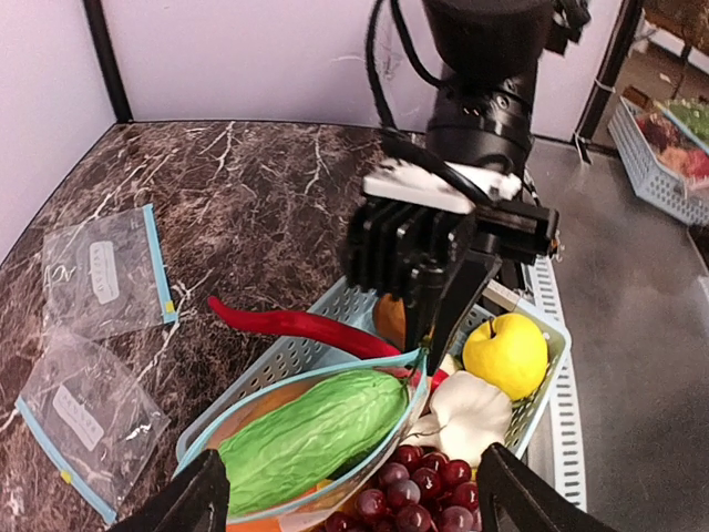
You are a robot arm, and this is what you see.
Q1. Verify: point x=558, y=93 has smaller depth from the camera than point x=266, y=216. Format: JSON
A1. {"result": false}

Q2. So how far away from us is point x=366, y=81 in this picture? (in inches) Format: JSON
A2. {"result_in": 26.1}

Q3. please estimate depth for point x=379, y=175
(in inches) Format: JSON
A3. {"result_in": 5.0}

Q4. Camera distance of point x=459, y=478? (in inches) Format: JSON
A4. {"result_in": 8.3}

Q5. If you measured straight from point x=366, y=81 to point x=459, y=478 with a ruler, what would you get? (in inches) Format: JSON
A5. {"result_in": 26.2}

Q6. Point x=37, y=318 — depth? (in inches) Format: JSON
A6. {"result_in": 15.3}

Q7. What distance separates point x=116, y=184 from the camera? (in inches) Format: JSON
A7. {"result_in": 21.9}

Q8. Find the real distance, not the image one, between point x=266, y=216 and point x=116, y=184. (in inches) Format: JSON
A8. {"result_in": 11.6}

